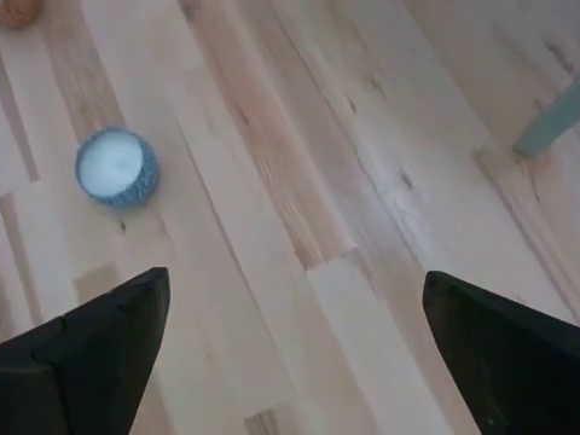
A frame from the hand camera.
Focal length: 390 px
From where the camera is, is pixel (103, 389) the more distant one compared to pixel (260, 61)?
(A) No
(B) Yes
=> (A) No
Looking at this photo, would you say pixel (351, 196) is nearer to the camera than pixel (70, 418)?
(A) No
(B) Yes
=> (A) No
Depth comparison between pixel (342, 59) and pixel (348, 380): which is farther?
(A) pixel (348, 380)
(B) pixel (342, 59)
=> (B) pixel (342, 59)
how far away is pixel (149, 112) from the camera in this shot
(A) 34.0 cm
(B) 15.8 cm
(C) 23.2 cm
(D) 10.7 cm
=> (A) 34.0 cm
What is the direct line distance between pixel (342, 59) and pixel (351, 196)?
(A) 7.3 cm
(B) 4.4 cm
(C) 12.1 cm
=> (C) 12.1 cm
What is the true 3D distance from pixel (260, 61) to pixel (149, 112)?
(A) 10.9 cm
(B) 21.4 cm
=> (A) 10.9 cm
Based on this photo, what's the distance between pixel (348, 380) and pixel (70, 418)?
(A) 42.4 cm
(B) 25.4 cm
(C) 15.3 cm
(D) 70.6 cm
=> (B) 25.4 cm
